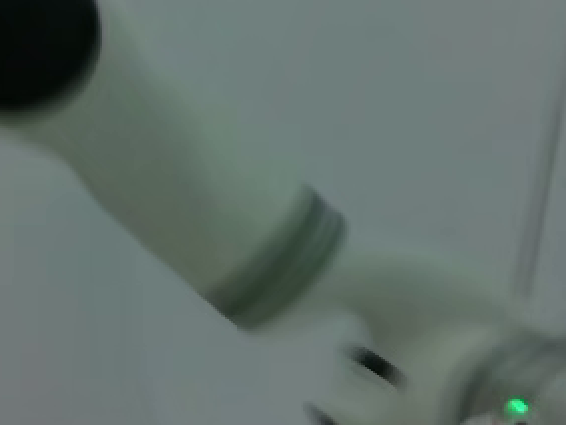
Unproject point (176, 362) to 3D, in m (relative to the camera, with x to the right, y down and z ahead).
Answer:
(-0.062, 0.087, 0.698)

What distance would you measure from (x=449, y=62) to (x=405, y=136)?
48mm

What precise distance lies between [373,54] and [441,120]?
0.054 meters

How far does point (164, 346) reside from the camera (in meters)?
0.698

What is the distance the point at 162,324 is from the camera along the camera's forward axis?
0.698m

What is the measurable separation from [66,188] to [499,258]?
0.252m

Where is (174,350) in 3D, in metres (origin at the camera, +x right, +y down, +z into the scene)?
(-0.063, 0.080, 0.698)

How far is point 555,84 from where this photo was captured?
686mm

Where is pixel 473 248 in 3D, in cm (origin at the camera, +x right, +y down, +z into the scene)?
(10.9, 2.1, 69.2)

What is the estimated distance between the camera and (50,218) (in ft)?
2.288

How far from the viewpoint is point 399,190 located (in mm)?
692

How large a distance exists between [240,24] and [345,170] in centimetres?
10.3

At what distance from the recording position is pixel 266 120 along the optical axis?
0.691 m

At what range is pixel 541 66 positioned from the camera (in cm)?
68.6

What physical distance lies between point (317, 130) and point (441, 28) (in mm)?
90

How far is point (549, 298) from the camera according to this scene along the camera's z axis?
0.691 meters

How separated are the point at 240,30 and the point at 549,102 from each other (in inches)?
7.06

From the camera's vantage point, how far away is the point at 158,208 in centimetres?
40.7
